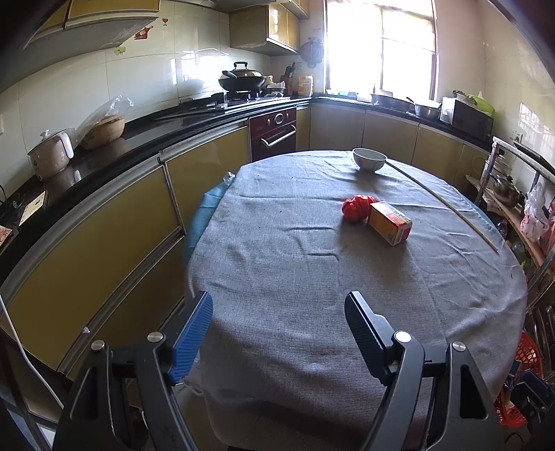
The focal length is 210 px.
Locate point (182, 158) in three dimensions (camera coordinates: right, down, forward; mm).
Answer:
(-254, -213, 503)

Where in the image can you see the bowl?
(369, 159)

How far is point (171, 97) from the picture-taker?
0.893 m

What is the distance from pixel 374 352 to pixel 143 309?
0.591 meters

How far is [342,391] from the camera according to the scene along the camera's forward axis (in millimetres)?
182

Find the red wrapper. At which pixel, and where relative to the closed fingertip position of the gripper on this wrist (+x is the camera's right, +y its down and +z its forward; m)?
[356, 207], offset (0.156, -0.096, 0.265)

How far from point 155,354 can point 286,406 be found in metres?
0.193

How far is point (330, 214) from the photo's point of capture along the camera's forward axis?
17.19 inches

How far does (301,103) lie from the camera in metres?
1.231

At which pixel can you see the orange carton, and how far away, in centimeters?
(390, 223), 34.7 centimeters

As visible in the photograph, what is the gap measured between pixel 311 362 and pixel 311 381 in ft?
0.077

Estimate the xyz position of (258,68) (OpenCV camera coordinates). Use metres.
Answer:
(-0.179, -1.599, 1.526)

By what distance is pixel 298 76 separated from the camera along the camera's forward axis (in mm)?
1676

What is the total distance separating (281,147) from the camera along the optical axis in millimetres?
1071

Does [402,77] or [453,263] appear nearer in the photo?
[453,263]

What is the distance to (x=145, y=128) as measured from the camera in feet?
1.974

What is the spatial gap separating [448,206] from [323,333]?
558 mm

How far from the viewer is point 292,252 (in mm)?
355

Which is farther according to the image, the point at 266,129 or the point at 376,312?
the point at 266,129

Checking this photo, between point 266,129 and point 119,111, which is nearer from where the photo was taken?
point 119,111
